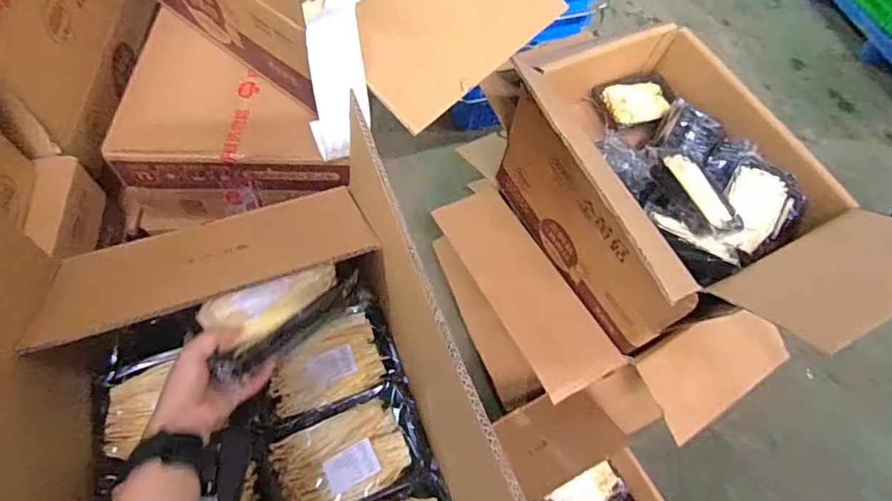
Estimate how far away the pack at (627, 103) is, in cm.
116.9
